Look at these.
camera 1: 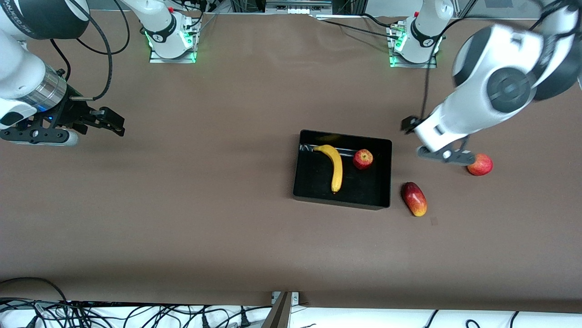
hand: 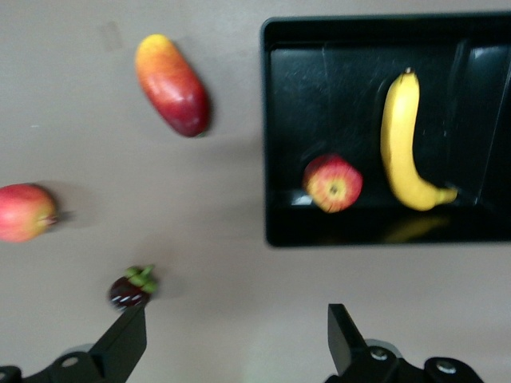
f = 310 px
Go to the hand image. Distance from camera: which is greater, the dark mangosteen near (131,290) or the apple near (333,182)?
dark mangosteen
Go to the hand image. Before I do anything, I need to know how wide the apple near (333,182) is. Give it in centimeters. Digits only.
7.5
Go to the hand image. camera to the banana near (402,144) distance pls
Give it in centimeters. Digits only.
38.5
